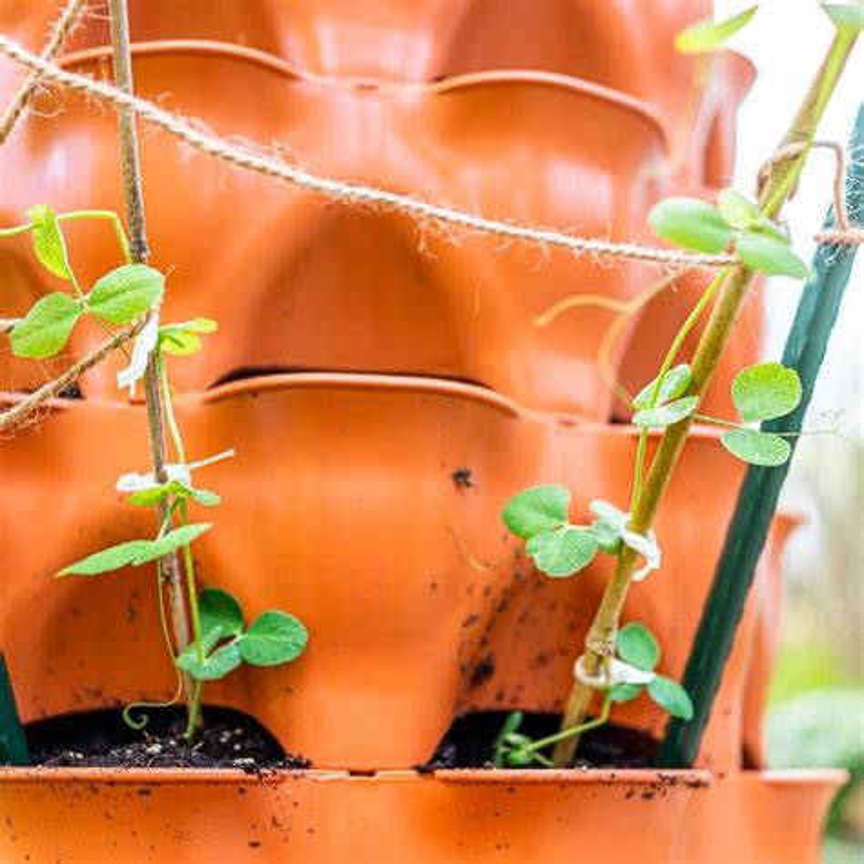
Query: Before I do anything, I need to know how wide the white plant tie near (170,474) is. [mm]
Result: I'd put it at 7mm.
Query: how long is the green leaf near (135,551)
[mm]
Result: I'd put the green leaf near (135,551) at 65mm.
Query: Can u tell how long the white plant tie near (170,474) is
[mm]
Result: It measures roughly 51mm.
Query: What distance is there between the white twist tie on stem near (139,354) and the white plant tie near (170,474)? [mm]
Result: Looks like 60mm.
